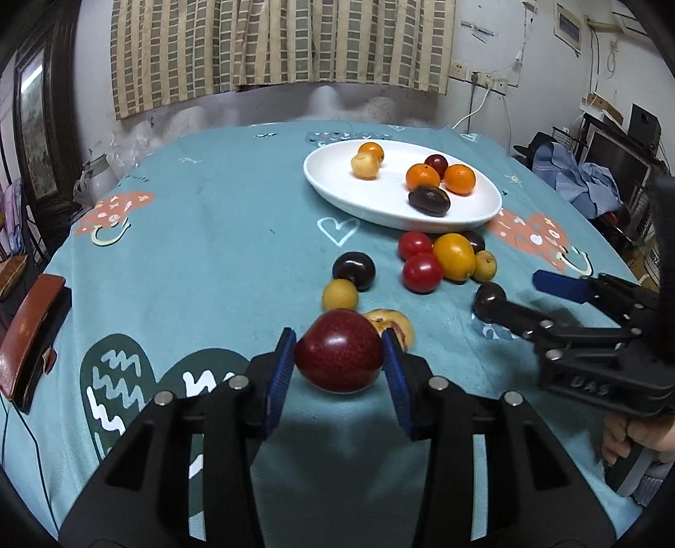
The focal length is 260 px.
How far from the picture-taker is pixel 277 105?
0.909 metres

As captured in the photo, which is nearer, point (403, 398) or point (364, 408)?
point (403, 398)

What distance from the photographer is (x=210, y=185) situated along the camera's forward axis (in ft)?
1.026

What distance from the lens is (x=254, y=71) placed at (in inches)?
27.07

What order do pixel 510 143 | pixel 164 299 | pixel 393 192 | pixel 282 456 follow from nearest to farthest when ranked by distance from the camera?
pixel 282 456 < pixel 164 299 < pixel 393 192 < pixel 510 143

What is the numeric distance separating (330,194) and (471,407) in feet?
0.705

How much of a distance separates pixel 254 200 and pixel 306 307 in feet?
0.550

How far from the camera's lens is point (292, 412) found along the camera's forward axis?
12.5 cm

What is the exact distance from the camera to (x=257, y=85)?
75.0 centimetres

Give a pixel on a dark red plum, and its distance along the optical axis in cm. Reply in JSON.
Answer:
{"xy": [338, 356], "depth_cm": 10.1}

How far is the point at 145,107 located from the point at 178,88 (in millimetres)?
163

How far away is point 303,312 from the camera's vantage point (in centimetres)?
17.8

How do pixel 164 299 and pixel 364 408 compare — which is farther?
pixel 164 299

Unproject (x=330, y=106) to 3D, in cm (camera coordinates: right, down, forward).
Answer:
(-3.0, -67.4, 93.9)

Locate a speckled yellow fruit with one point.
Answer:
(388, 322)

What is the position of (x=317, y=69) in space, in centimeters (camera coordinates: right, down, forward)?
(-8.1, -77.5, 79.8)

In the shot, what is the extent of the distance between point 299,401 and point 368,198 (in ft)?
0.762

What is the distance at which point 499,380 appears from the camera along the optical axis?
0.138m

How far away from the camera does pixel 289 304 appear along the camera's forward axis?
18.2 centimetres
